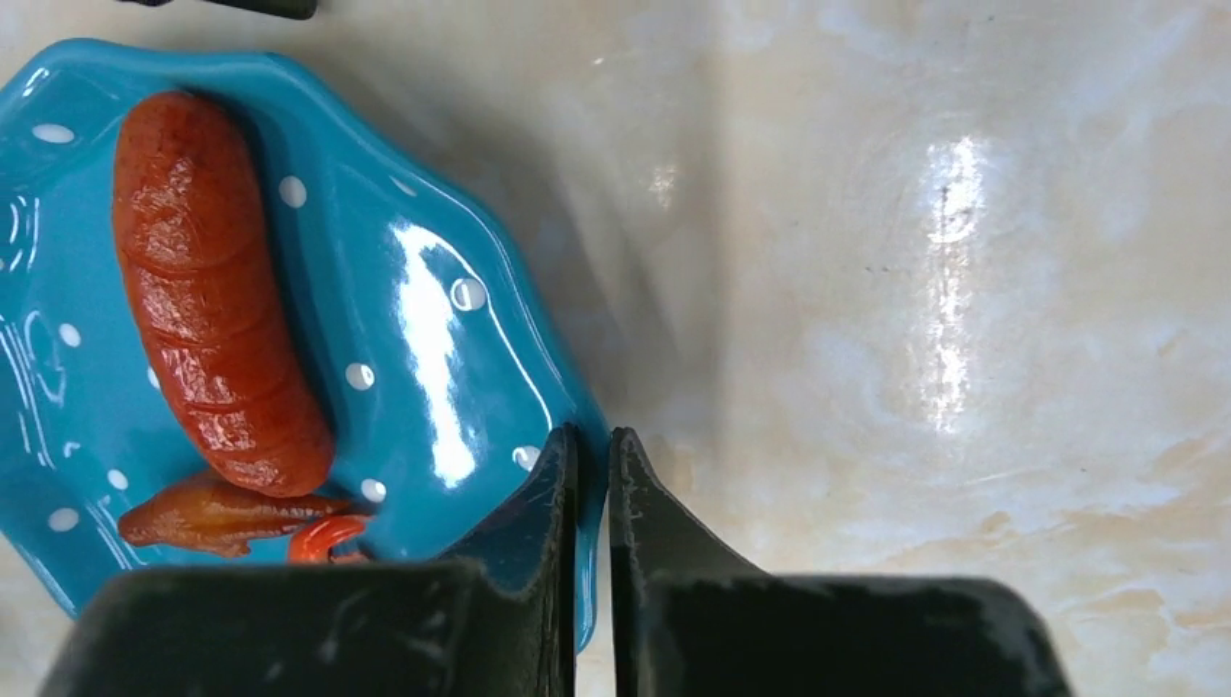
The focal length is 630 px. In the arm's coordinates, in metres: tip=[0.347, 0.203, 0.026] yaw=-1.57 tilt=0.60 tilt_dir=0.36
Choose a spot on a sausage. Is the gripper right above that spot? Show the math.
Sausage: at (186, 204)
Where the gripper would land: (609, 421)
Offset right in the image ≈ -0.082 m
Offset up in the image ≈ 0.054 m
Image right, in the arm's axes = (cos(yaw), sin(yaw)) = (cos(-1.57), sin(-1.57)) = (0.001, -1.000)
Image up, in the arm's axes = (-sin(yaw), cos(yaw)) = (1.000, 0.001)
Move = offset right × image right + offset up × image up = -0.082 × (0.001, -1.000) + 0.054 × (1.000, 0.001) = (0.054, 0.082) m
Target = tip + move = (0.347, 0.203) + (0.054, 0.082) = (0.401, 0.285) m
Distance to move = √(0.054² + 0.082²) = 0.098 m
Lined up (within 0.02 m)? 0.098 ≥ 0.02, so no
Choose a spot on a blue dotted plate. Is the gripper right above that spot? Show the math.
Blue dotted plate: at (442, 373)
Where the gripper would land: (609, 421)
Offset right in the image ≈ -0.040 m
Offset up in the image ≈ 0.013 m
Image right, in the arm's axes = (cos(yaw), sin(yaw)) = (cos(-1.57), sin(-1.57)) = (0.001, -1.000)
Image up, in the arm's axes = (-sin(yaw), cos(yaw)) = (1.000, 0.001)
Move = offset right × image right + offset up × image up = -0.040 × (0.001, -1.000) + 0.013 × (1.000, 0.001) = (0.013, 0.040) m
Target = tip + move = (0.347, 0.203) + (0.013, 0.040) = (0.360, 0.243) m
Distance to move = √(0.013² + 0.040²) = 0.042 m
Lined up (within 0.02 m)? 0.042 ≥ 0.02, so no
